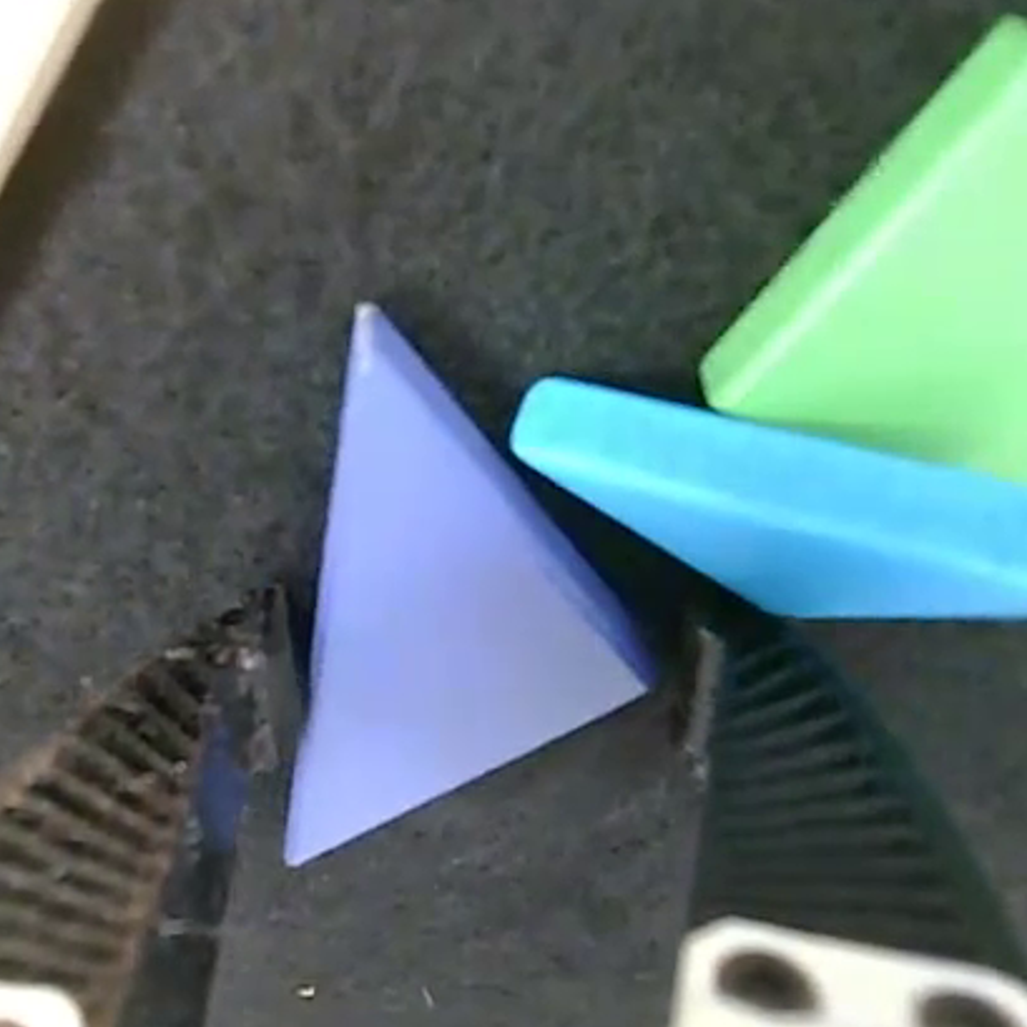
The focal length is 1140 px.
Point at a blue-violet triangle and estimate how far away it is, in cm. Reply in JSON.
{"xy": [430, 586], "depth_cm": 12.0}
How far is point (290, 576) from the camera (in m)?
0.125
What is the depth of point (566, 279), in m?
0.105
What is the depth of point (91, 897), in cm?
8.7
